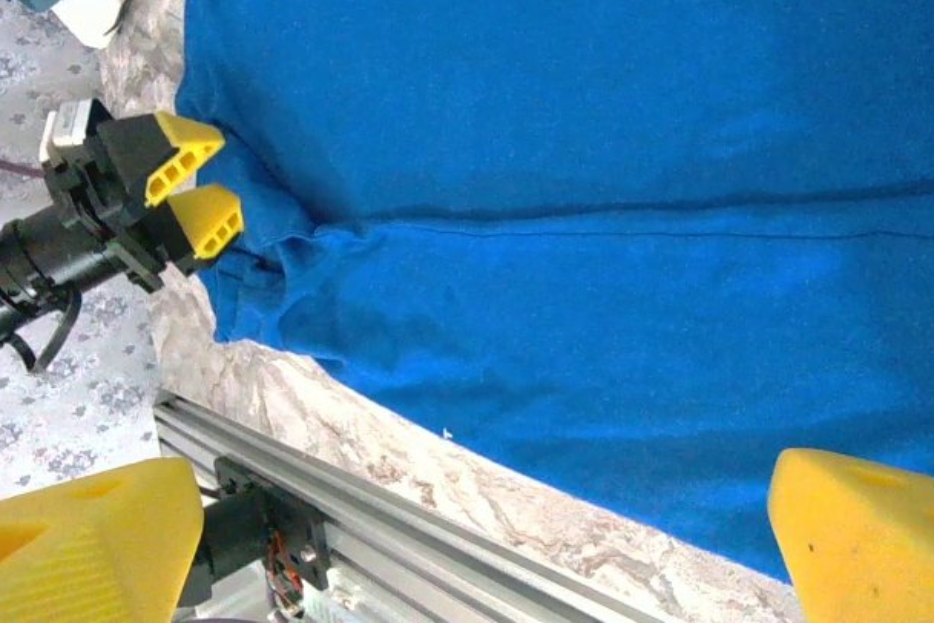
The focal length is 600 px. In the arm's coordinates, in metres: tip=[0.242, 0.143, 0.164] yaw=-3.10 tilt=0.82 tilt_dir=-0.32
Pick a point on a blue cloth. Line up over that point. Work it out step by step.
Blue cloth: pixel (594, 166)
Going straight down, the gripper lands at: (800, 300)
Gap right in the image ≈ -0.080 m
Gap up in the image ≈ 0.042 m
Image right, in the arm's axes = (cos(yaw), sin(yaw)) = (cos(-3.10), sin(-3.10)) = (-0.999, -0.042)
Image up, in the arm's axes = (-sin(yaw), cos(yaw)) = (0.042, -0.999)
Move = gap right × image right + gap up × image up = -0.080 × (-0.999, -0.042) + 0.042 × (0.042, -0.999) = (0.082, -0.039) m
Target = tip + move = (0.242, 0.143) + (0.082, -0.039) = (0.324, 0.104) m
Distance to move = √(0.082² + (-0.039)²) = 0.091 m
Already lined up (within 0.02 m)? 0.091 ≥ 0.02, so no
